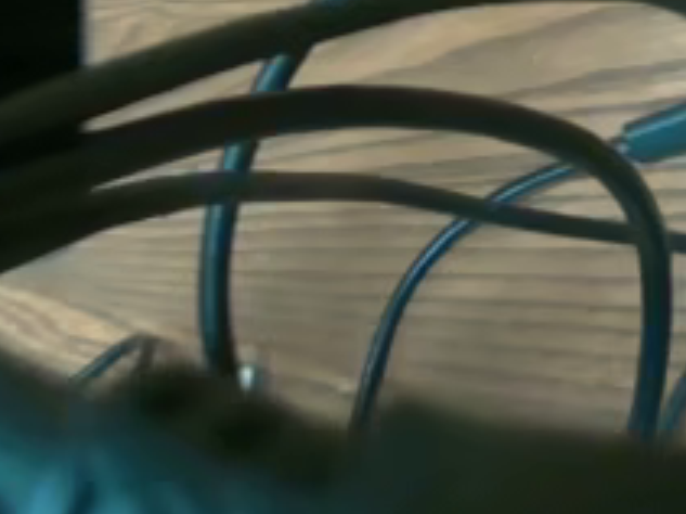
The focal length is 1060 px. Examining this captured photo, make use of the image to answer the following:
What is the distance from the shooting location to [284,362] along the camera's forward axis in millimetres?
355

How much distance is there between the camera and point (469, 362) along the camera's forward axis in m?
0.305

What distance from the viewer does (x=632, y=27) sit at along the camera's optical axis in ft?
0.949

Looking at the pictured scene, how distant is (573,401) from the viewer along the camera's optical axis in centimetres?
28.0

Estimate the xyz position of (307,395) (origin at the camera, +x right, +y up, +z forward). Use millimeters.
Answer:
(-11, -45, 345)

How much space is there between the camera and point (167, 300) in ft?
1.322

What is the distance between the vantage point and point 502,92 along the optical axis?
31.5cm

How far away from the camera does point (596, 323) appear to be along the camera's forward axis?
0.918 feet

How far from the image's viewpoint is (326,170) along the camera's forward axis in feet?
1.174

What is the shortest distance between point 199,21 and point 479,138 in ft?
0.511

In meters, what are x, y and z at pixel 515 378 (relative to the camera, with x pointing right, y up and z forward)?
(0.048, -0.034, 0.294)

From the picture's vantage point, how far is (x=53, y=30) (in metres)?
0.123

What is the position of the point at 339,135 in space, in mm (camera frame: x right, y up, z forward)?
(-1, 41, 357)
